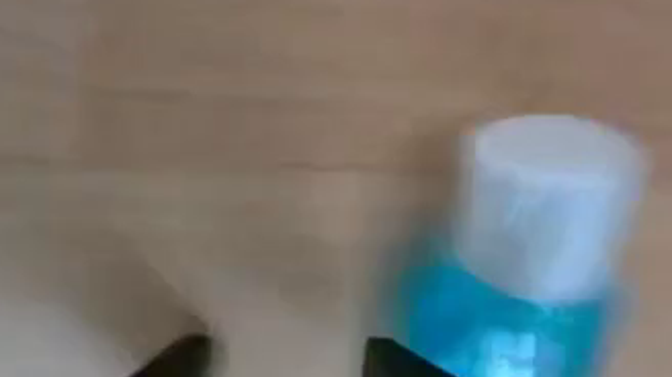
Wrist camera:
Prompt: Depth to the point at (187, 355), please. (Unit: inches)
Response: Maybe 3.6in.

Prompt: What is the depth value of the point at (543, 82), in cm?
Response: I'd estimate 10.9cm.

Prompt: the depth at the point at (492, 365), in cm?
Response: I'd estimate 11.3cm.

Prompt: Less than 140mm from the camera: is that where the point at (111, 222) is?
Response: Yes

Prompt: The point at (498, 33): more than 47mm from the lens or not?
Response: Yes

